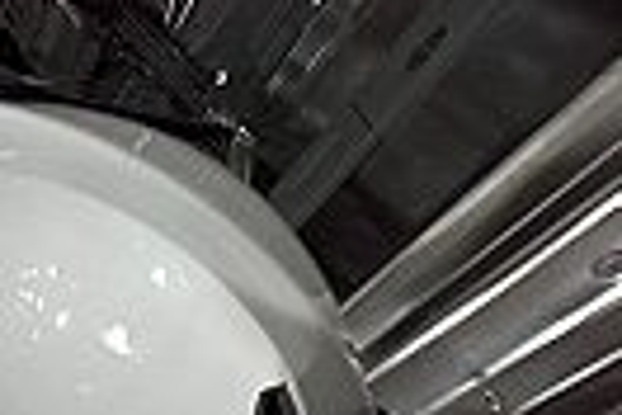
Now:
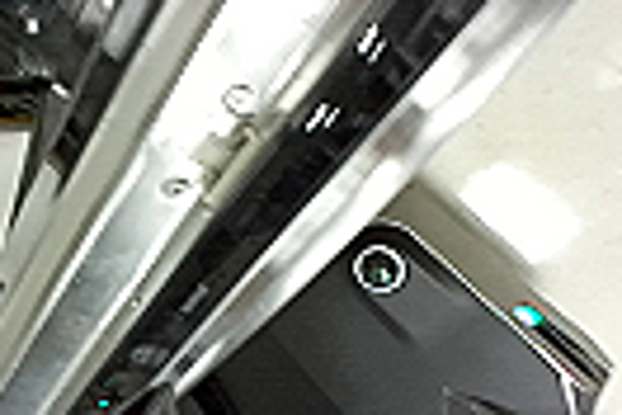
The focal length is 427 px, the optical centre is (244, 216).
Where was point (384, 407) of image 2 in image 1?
out of view
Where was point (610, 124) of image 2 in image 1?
out of view
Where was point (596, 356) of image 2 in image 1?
out of view
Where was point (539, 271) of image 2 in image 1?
out of view
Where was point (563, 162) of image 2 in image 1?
out of view
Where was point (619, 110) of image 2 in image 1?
out of view
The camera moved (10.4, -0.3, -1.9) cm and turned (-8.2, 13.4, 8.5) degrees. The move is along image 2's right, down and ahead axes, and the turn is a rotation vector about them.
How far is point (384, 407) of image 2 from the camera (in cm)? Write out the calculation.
In image 1: out of view, so can't triangulate
Estimated depth ≈ 50.8 cm
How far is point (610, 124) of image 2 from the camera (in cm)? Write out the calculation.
In image 1: out of view, so can't triangulate
Estimated depth ≈ 60.0 cm
